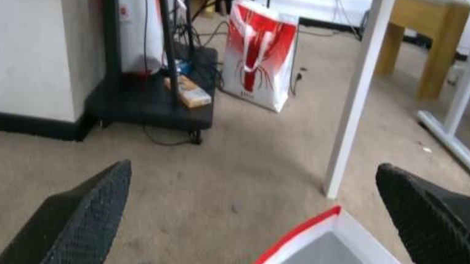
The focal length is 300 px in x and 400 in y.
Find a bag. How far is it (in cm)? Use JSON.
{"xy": [262, 34], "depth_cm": 120.4}
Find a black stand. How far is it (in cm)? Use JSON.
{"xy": [122, 98], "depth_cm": 101.0}
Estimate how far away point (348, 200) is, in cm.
91.0
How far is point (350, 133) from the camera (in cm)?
80.7
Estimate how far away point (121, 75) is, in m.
0.996
